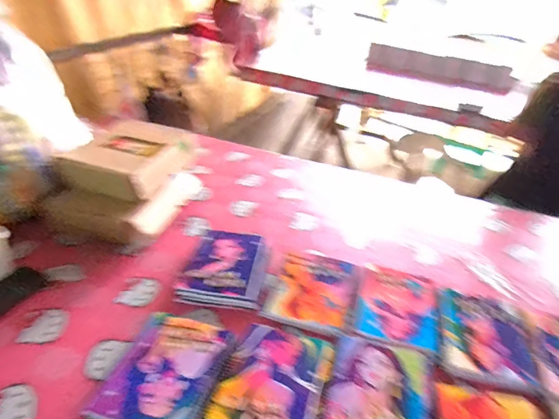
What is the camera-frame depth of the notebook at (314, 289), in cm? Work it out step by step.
Edges: (272, 281), (352, 305)
True span parallel to the image plane ≈ 17.2 cm
Apparent span = √((352 − 272)² + (305 − 281)²) = 84 px
Focal length ≈ 370 px
Distance from the camera = focal length × true span / apparent span = 370 × 17.2 / 84 = 75.8 cm
